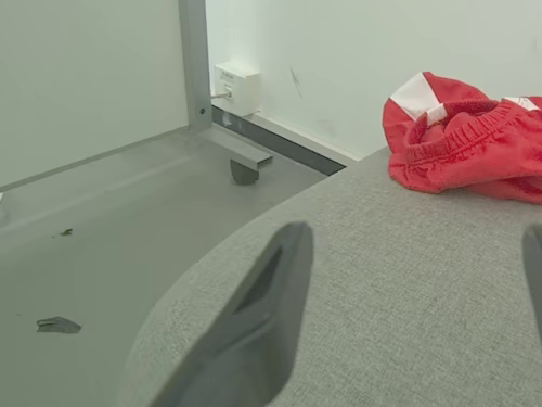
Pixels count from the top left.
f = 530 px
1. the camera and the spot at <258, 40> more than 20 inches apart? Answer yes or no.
Yes
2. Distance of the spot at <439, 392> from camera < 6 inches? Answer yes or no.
No
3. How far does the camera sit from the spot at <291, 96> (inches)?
42.0
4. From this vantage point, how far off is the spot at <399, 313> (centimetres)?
28.1
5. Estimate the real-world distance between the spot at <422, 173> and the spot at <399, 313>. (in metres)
0.133
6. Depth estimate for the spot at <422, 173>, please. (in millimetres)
376
